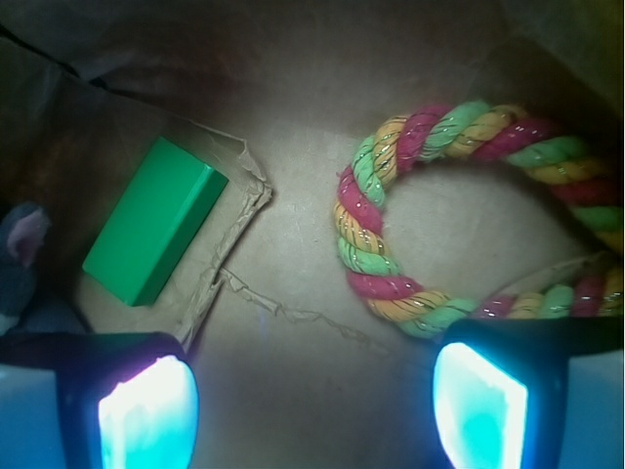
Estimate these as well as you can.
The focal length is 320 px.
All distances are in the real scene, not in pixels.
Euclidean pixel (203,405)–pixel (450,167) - 134 mm
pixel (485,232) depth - 115 mm
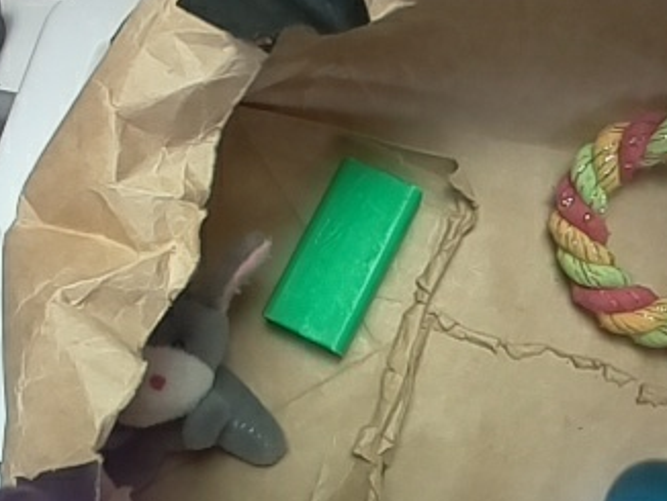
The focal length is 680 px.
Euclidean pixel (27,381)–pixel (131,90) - 59 mm
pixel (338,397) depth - 225 mm
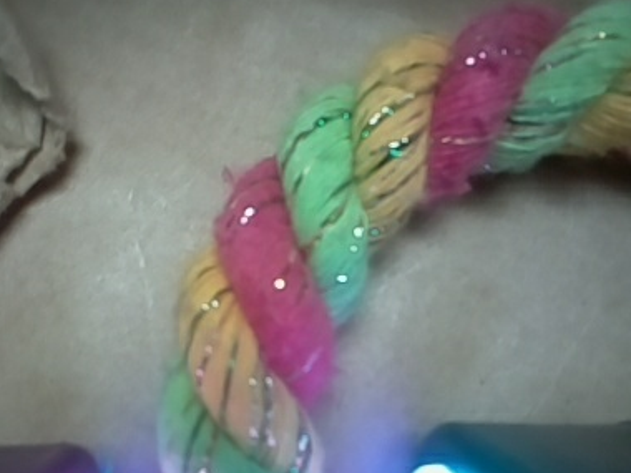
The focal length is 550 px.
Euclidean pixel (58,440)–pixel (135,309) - 18 mm
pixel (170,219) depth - 67 mm
